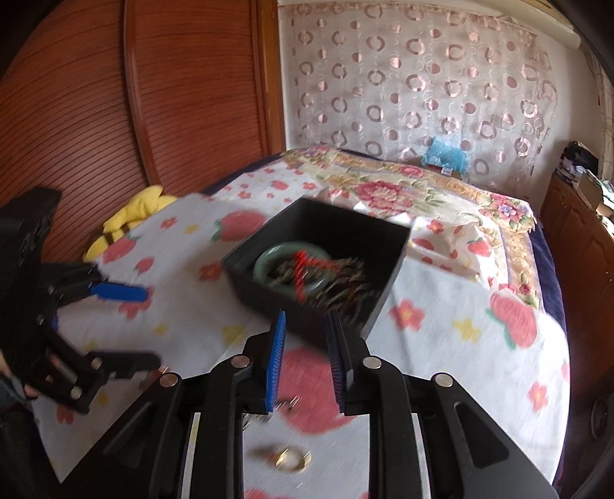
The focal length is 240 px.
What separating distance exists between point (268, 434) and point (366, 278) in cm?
17.0

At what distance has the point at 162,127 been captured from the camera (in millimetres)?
687

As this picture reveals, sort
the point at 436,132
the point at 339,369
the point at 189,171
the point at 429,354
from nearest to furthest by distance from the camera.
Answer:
the point at 339,369
the point at 429,354
the point at 189,171
the point at 436,132

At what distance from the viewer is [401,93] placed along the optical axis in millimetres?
1391

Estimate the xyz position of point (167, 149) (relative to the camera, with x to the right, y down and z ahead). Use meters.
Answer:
(-0.551, -0.433, 0.750)

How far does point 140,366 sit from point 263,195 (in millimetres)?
831

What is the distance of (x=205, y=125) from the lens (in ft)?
2.83

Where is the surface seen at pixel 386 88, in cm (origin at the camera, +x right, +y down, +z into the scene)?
(63.3, -133.1, 142.0)

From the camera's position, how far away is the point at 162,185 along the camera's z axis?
794 millimetres

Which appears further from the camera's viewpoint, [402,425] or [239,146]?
[239,146]

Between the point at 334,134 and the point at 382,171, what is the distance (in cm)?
102.1

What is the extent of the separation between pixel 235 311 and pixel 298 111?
2.22 metres

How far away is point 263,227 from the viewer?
22.1 cm

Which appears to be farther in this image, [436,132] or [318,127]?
[318,127]

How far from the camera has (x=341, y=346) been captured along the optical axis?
0.09m

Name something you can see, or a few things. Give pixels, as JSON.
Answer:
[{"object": "red cord", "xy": [300, 276]}, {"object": "green bangle", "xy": [269, 261]}, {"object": "ring", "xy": [291, 457]}]

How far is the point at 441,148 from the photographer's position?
4.894 feet

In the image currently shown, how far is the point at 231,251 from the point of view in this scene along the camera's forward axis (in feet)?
0.65
